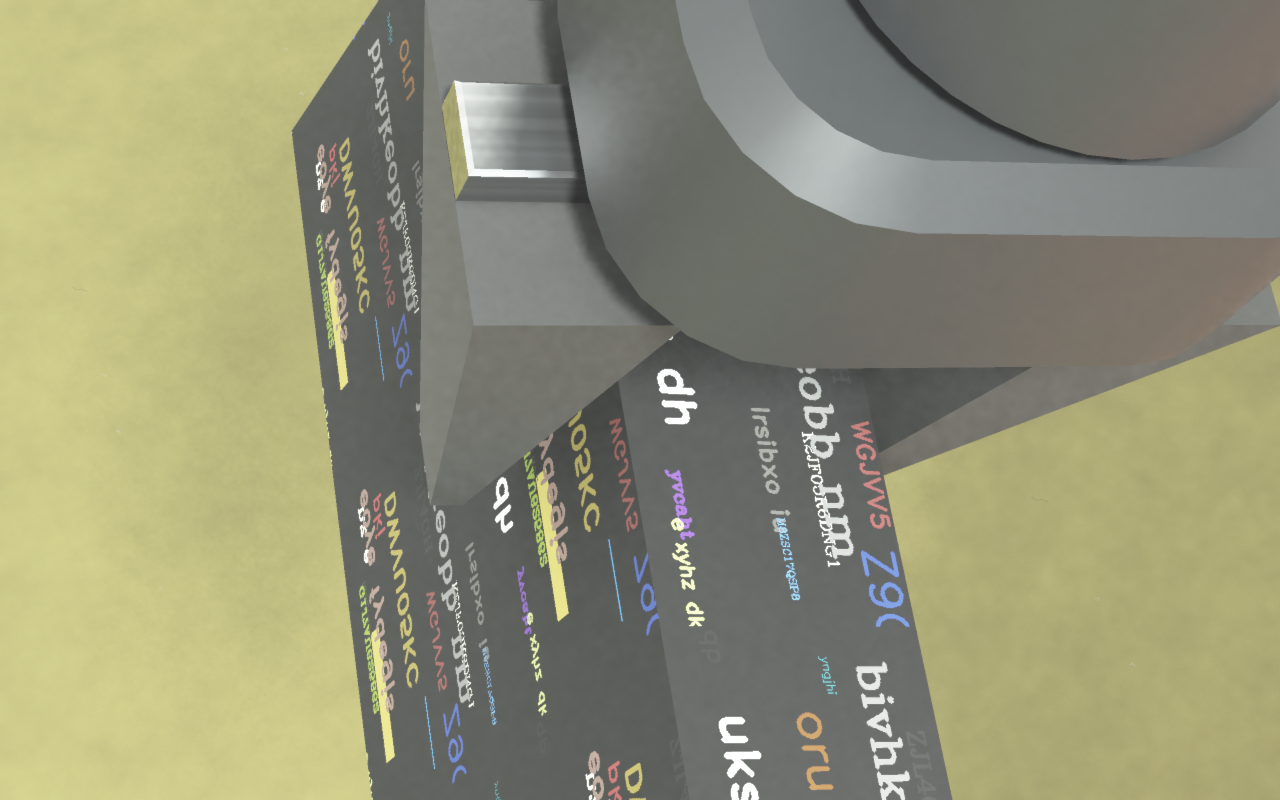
pixel (870,463) distance to camera: 32.0 centimetres
point-to-point distance pixel (788,709)–pixel (140,186): 161.8 centimetres
nearer the camera, pixel (49,127) or pixel (510,405): pixel (510,405)
